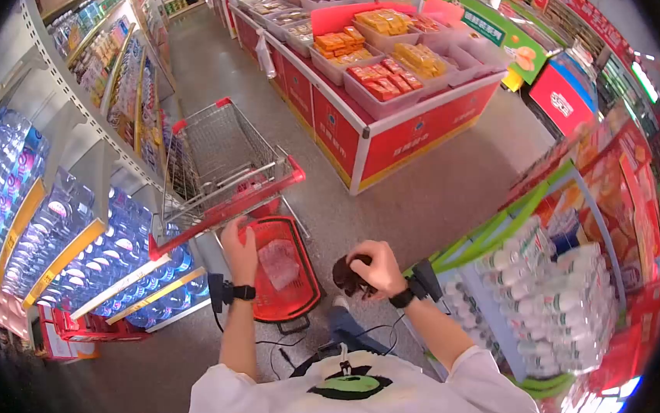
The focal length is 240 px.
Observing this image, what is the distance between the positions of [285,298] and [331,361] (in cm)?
83.0

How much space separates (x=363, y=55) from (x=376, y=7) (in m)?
0.332

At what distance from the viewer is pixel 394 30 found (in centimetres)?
98.4

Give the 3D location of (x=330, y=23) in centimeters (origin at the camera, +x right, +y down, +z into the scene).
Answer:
(1.0, -90.4, 92.2)

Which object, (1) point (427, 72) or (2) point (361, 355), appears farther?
(1) point (427, 72)

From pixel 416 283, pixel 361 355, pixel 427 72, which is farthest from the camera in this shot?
pixel 427 72

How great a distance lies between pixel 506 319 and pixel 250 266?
679 millimetres

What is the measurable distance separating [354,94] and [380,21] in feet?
1.524

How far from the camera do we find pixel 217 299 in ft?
1.141

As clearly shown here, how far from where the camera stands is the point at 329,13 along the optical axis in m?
0.883

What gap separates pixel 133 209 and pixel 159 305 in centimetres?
59.7

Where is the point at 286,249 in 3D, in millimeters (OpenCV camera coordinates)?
(-258, 257, 1388)

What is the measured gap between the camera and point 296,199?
5.132 ft

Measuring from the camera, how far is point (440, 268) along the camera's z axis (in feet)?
2.212

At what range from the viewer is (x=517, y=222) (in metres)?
0.423

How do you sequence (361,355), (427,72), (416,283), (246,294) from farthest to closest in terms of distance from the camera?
(427,72) → (361,355) → (246,294) → (416,283)

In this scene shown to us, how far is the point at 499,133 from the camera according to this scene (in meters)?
1.580

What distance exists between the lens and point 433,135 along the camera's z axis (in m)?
1.469

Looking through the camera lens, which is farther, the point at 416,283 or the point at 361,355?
the point at 361,355

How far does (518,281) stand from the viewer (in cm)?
41.1

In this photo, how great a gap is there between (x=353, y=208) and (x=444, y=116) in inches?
37.92

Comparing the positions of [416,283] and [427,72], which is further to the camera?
[427,72]

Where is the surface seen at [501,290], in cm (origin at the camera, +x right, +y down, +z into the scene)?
(44.9, 22.7, 47.5)
